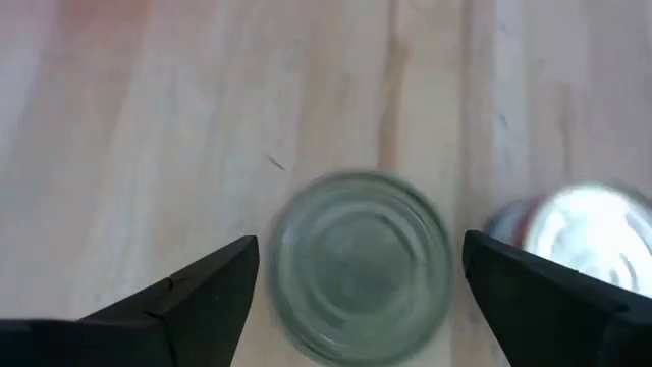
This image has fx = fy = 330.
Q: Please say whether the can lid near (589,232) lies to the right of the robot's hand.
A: yes
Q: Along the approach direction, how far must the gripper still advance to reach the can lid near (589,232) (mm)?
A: 36 mm
